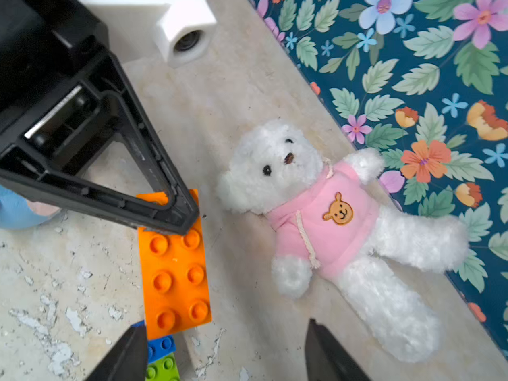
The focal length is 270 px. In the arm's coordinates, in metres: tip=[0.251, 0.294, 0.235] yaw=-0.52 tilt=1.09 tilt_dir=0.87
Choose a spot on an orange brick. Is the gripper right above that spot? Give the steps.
Orange brick: pixel (175, 281)
Spot straight below the gripper: (144, 366)
Error right in the picture ≈ -0.012 m, ignoring height (the point only appears right of the landing spot because of the viewpoint)
Error up in the picture ≈ 0.025 m
Picture right, in the arm's axes = (cos(yaw), sin(yaw)) = (cos(-0.52), sin(-0.52)) = (0.868, -0.497)
Picture up, in the arm's axes = (-sin(yaw), cos(yaw)) = (0.497, 0.868)
Move = error right * picture right + error up * picture up = -0.012 * (0.868, -0.497) + 0.025 * (0.497, 0.868) = (0.002, 0.028) m
Target = tip + move = (0.251, 0.294) + (0.002, 0.028) = (0.253, 0.322) m
Length of the move = sqrt(0.002^2 + 0.028^2) = 0.028 m
Lined up (within 0.02 m)? 0.028 >= 0.02, so no
